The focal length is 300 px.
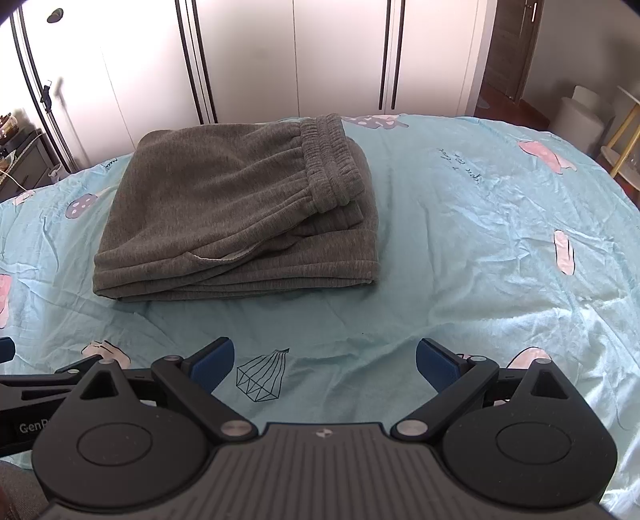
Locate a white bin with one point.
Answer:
(580, 108)

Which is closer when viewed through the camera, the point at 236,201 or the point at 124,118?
the point at 236,201

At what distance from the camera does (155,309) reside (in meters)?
0.342

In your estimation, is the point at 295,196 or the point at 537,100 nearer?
the point at 295,196

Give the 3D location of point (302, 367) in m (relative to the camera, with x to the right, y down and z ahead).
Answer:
(-0.021, 0.093, 0.303)

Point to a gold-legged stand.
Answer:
[625,155]

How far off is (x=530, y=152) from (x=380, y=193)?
0.420 meters

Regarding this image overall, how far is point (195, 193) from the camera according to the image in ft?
1.248

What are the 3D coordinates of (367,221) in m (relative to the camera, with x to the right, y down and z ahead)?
(0.053, -0.069, 0.353)

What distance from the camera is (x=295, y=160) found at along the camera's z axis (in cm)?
36.4

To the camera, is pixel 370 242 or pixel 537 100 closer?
pixel 370 242

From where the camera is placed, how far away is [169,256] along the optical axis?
30.6 cm

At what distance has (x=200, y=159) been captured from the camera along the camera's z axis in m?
0.379

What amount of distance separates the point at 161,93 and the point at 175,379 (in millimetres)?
1600

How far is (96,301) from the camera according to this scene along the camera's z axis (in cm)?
34.2

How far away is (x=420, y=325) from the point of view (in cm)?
32.1

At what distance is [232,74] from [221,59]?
100mm

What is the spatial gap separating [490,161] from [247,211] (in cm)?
47.6

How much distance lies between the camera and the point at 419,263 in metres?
0.368
